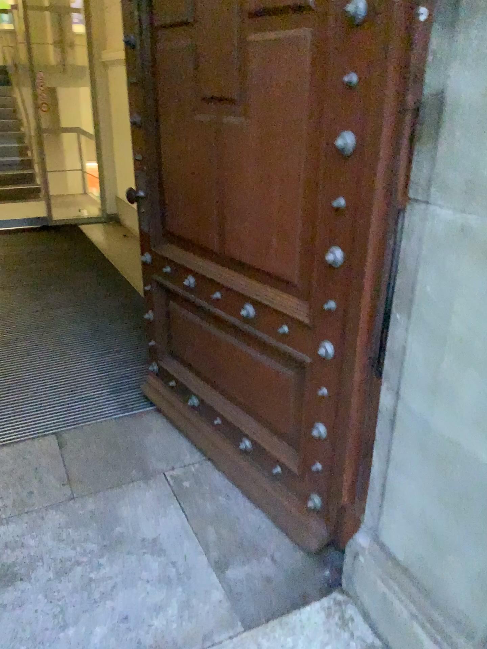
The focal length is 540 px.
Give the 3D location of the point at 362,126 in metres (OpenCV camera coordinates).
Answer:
(0.31, -0.48, 1.37)

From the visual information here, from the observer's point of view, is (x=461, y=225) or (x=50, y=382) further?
(x=50, y=382)

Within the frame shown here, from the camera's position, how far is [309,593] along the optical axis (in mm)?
1760

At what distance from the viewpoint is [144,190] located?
2342 millimetres

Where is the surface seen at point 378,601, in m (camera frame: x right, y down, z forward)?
(0.40, 0.83, 1.57)

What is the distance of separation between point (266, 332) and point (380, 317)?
507mm

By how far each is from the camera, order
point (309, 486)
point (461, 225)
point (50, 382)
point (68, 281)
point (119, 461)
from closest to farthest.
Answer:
point (461, 225) → point (309, 486) → point (119, 461) → point (50, 382) → point (68, 281)

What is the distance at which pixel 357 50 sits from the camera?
1329mm

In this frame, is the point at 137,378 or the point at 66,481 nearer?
the point at 66,481

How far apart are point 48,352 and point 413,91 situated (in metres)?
2.71

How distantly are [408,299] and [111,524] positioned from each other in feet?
4.54

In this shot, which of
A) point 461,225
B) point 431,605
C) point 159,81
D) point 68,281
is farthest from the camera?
point 68,281

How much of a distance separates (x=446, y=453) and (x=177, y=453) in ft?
4.61

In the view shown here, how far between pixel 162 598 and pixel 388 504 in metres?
0.79

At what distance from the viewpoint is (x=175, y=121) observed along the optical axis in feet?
6.88

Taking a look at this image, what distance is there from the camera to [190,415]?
2.51 m

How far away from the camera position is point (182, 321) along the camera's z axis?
2.45 metres

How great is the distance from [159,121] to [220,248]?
1.99 feet

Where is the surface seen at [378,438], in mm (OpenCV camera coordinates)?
(391, 350, 1556)

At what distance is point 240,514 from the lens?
2.07 m

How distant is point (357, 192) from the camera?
1.42 meters

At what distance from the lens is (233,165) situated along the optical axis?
1847mm

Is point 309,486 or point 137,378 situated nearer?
point 309,486
